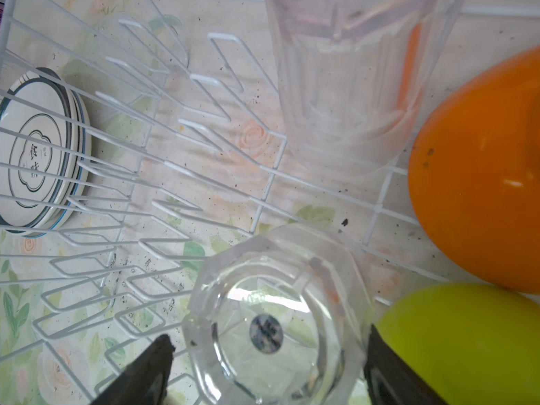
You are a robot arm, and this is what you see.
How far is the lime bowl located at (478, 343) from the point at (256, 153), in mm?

185 mm

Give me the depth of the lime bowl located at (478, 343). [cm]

9.6 cm

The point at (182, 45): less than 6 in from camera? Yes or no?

no

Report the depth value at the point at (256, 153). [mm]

217 mm

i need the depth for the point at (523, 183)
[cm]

9.1 cm

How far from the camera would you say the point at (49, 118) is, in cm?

30.1 cm

